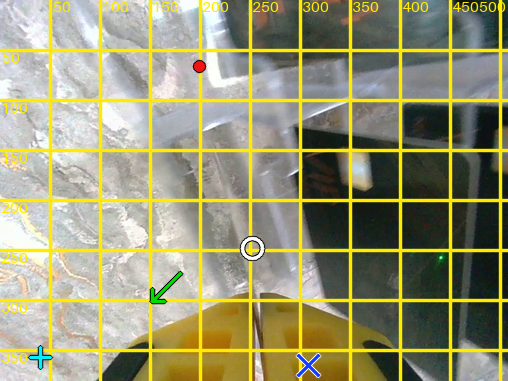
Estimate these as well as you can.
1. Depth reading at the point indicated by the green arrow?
132 millimetres
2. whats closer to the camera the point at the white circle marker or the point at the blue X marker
the point at the blue X marker
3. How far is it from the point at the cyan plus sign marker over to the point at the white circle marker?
95 millimetres
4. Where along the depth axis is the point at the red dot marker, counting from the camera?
103 millimetres
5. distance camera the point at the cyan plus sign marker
122 millimetres
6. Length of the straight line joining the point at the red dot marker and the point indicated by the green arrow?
97 millimetres
